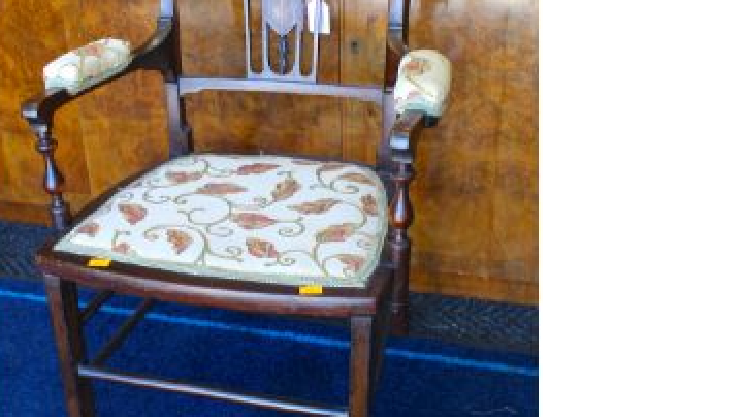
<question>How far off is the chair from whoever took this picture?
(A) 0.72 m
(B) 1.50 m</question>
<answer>B</answer>
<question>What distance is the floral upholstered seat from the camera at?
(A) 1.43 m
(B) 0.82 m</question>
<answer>A</answer>
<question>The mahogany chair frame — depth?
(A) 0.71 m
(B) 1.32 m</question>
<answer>B</answer>
